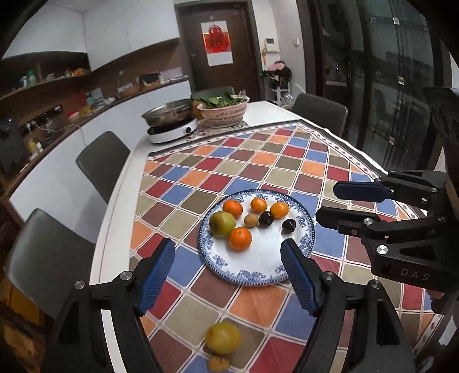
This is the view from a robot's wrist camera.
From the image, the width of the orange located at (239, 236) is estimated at 39 millimetres.
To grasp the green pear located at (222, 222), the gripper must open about 47 millimetres.
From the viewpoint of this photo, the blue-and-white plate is 269 millimetres away.
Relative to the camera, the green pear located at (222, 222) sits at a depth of 304 millimetres.
